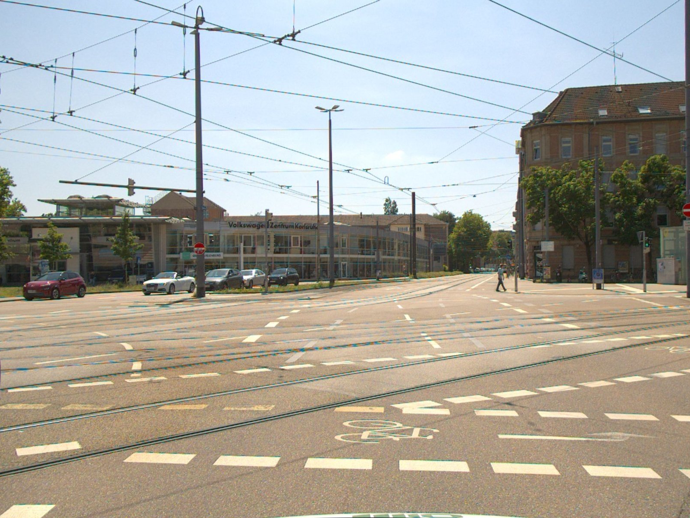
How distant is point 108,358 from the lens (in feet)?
37.8

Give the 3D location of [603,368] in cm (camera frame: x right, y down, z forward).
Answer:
(360, 146, 961)

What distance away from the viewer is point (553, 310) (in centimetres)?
2231

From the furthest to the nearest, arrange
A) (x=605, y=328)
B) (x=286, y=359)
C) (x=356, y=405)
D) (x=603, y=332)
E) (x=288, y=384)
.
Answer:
(x=605, y=328) → (x=603, y=332) → (x=286, y=359) → (x=288, y=384) → (x=356, y=405)

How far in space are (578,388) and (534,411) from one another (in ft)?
5.37

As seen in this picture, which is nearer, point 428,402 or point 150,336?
point 428,402

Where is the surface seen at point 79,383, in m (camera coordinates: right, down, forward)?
(-3.39, 1.51, 9.01)

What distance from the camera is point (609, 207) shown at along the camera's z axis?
231 feet

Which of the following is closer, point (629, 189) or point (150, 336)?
point (150, 336)

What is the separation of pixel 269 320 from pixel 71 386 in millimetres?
10700

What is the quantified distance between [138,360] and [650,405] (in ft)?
25.1

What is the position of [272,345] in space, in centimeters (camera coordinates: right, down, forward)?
(-136, 154, 1318)

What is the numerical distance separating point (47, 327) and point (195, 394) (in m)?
12.3

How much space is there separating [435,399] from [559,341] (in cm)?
647

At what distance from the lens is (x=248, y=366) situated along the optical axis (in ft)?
33.7

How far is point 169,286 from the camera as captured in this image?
4342 cm

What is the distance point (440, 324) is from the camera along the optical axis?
1736 cm

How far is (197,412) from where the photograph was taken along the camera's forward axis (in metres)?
6.95

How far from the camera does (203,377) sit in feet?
30.5

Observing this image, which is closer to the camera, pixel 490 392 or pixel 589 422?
pixel 589 422

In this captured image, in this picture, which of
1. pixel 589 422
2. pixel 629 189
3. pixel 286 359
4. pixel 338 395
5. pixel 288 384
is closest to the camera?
pixel 589 422

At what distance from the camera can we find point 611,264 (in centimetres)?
6997

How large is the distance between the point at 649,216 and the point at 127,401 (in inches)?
2488
